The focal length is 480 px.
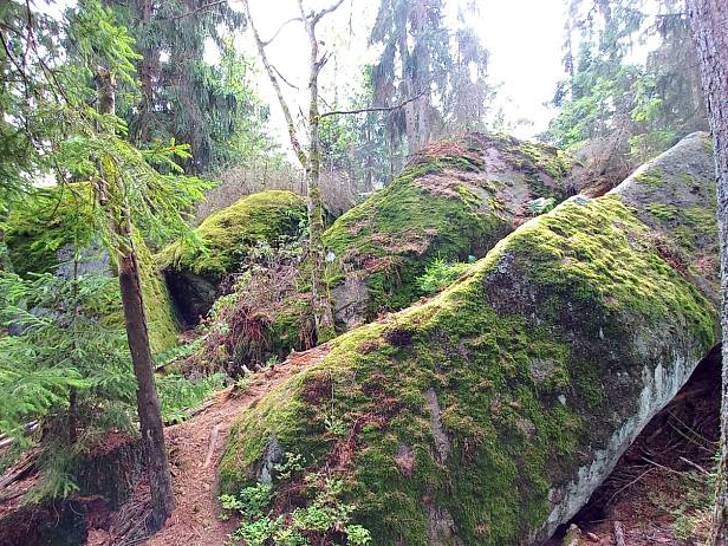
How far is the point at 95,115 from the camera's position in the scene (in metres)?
2.73

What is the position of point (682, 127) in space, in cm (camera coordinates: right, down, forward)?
(529, -242, 857)

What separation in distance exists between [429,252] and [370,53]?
1219 centimetres

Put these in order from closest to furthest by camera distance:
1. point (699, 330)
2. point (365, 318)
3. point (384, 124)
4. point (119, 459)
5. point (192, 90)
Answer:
point (119, 459)
point (699, 330)
point (365, 318)
point (192, 90)
point (384, 124)

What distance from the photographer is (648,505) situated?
4.01 m

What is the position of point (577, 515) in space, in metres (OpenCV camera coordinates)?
(1.71, 1.97, 3.90)

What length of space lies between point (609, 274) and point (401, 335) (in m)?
2.06

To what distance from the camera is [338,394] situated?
3.53 m

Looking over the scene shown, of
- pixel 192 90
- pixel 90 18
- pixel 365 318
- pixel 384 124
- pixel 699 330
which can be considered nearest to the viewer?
pixel 90 18

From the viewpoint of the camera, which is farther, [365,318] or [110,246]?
[365,318]

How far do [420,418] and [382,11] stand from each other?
14.9 meters

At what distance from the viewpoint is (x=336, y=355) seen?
153 inches

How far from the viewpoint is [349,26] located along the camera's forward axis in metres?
6.90

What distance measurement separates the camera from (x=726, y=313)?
2777 millimetres

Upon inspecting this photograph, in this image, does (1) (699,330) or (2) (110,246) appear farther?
(1) (699,330)

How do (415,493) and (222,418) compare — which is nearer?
(415,493)

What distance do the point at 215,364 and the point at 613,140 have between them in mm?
7720

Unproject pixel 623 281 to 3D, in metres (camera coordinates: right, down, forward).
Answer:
(2.30, 0.09, 4.46)

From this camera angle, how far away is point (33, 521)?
10.7 ft

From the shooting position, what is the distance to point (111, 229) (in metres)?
3.03

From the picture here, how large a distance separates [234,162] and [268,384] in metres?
10.6

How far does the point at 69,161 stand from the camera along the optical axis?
2.64 metres

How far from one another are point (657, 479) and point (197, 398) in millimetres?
4465
